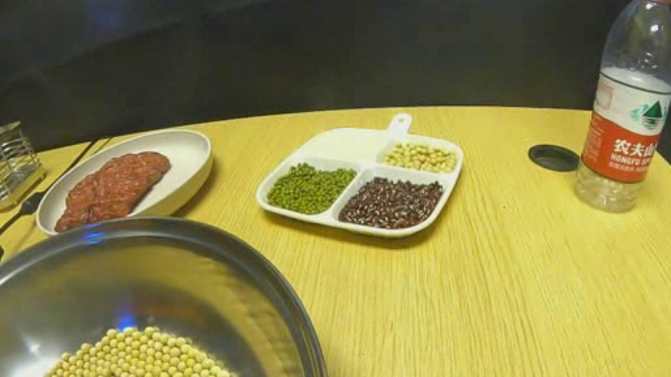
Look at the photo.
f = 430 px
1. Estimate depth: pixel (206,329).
21.3 centimeters.
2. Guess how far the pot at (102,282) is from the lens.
23.2 centimeters.
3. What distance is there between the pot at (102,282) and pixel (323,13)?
46.0 centimeters.
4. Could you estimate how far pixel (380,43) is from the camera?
54.0 centimeters.
